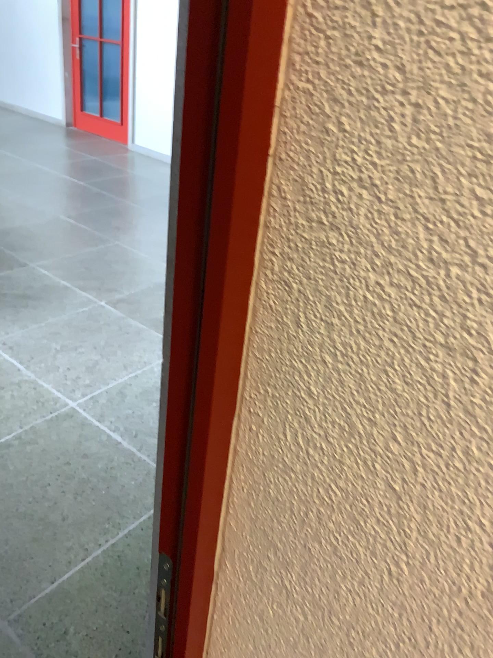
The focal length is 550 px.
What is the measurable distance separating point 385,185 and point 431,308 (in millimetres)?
68

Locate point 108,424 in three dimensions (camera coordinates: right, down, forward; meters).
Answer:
(-0.57, 0.43, 2.30)

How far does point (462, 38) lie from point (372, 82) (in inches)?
1.8

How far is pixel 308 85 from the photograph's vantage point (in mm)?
296

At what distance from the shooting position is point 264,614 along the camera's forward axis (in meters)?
0.47

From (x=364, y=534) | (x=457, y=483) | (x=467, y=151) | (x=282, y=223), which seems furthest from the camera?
(x=364, y=534)

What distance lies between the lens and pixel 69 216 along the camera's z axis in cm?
442

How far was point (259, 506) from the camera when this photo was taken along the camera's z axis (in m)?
0.44

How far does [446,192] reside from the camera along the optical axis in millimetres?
263

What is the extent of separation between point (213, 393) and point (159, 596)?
0.34 metres

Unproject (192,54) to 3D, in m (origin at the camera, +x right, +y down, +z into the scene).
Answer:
(-0.03, -0.16, 0.34)

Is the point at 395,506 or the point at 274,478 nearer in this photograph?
the point at 395,506

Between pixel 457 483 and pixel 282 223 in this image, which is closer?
pixel 457 483

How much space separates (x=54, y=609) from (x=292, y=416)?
1.54 metres

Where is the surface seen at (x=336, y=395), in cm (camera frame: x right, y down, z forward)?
(6, 5, 35)

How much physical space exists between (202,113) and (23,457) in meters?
2.04

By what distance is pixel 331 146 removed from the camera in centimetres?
30

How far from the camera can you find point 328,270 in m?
0.32

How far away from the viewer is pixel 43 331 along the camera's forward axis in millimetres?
2887

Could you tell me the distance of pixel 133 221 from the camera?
14.6ft

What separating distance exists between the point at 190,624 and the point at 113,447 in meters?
1.76

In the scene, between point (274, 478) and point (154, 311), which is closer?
point (274, 478)

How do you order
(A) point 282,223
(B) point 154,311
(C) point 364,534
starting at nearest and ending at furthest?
(A) point 282,223, (C) point 364,534, (B) point 154,311
